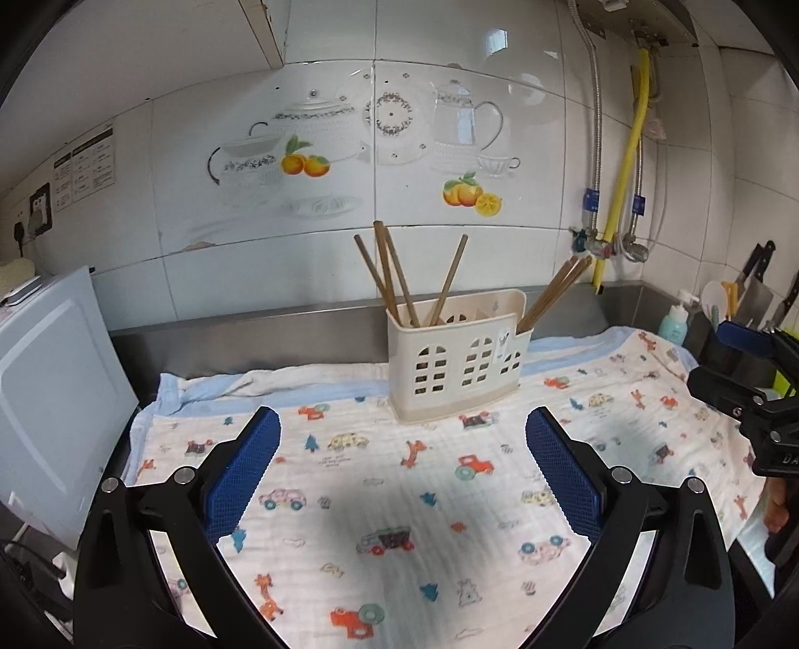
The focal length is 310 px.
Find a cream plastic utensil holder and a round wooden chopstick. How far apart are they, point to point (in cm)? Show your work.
Cream plastic utensil holder: pixel (450, 368), depth ≈ 35.9 cm
Round wooden chopstick: pixel (459, 253), depth ≈ 37.1 cm
Offset across the image ≈ 14.1 cm
Depth offset = 37.1 - 35.9 = 1.2 cm
Total distance = √(offset across the image² + depth offset²) = √(14.1² + 1.2²) = 14.2 cm
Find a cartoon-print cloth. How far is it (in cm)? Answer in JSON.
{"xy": [378, 532], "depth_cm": 24.6}
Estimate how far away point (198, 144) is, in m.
0.296
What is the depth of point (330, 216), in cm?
39.5
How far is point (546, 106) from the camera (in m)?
0.377
